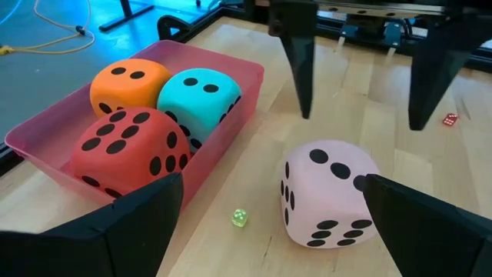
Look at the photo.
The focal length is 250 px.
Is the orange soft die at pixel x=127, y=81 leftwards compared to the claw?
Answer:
yes
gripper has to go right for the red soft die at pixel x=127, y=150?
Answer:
no
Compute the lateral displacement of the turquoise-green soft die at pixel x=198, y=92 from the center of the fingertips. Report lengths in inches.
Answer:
2.6in to the left
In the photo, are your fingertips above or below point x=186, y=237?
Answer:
above
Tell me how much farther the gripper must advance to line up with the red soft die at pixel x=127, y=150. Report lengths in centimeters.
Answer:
~8.8cm
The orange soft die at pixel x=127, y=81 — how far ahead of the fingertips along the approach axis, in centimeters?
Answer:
~18.8cm
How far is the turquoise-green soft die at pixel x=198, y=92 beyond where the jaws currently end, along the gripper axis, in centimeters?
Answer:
~18.0cm
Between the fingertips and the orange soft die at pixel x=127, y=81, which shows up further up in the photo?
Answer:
the orange soft die at pixel x=127, y=81
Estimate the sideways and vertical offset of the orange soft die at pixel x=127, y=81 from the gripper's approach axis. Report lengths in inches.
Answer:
5.8in to the left and 0.9in up
